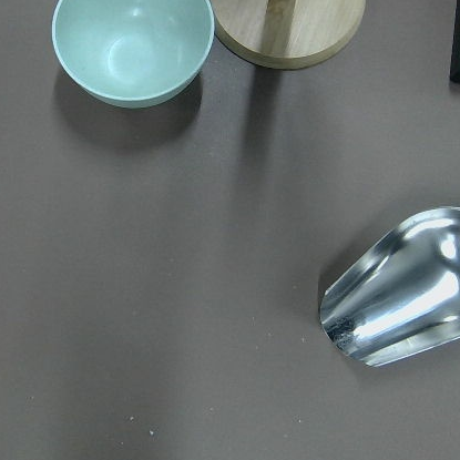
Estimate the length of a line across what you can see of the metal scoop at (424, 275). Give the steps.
Real size ≈ 9.7 cm
Endpoints: (404, 220), (448, 342)
Size in pixels = √((448 − 404)² + (342 − 220)²) = 130 px
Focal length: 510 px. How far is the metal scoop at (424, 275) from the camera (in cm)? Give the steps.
Depth = focal length × real size / size in pixels = 510 × 9.7 / 130 = 38.1 cm
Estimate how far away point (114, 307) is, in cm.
43.1
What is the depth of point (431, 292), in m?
0.40
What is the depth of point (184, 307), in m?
0.43
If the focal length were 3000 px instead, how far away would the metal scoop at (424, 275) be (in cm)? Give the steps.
Depth = focal length × real size / size in pixels = 3000 × 9.7 / 130 = 223.8 cm
